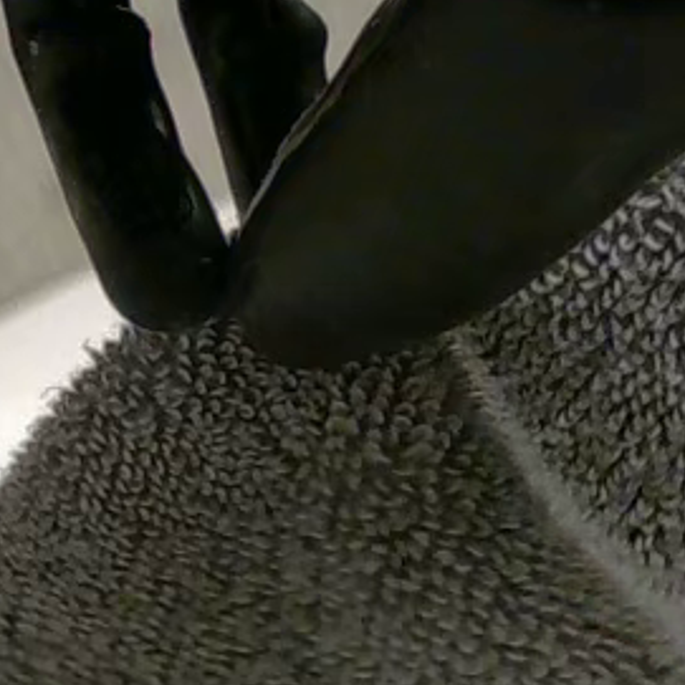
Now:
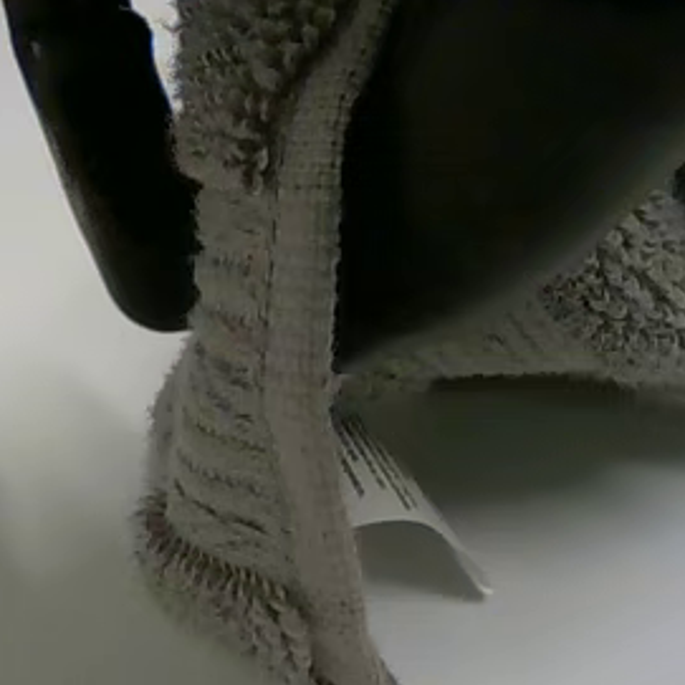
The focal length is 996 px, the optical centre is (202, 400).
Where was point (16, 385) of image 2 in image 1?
out of view
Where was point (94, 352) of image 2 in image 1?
out of view
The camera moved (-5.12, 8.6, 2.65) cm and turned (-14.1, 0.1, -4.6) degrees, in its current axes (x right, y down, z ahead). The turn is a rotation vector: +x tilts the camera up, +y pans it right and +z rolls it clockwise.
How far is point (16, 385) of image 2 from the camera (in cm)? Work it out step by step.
In image 1: out of view, so can't triangulate
Depth by eye ≈ 36.4 cm
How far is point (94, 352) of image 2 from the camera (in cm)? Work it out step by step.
In image 1: out of view, so can't triangulate
Depth by eye ≈ 37.0 cm
